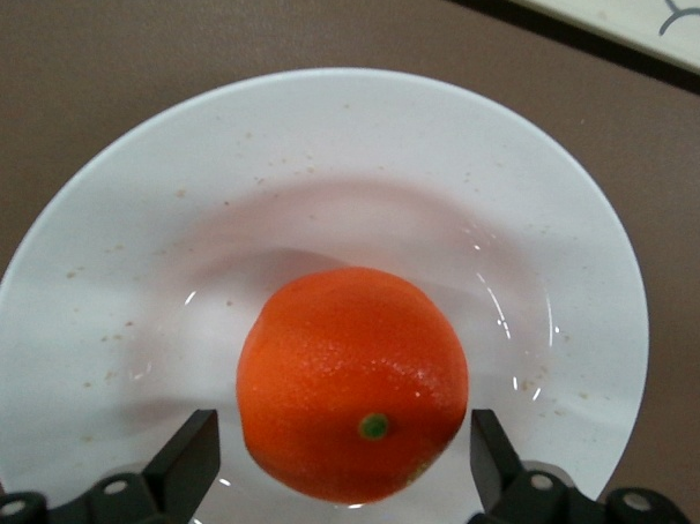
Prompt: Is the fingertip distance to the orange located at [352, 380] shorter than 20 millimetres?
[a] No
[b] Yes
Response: [a]

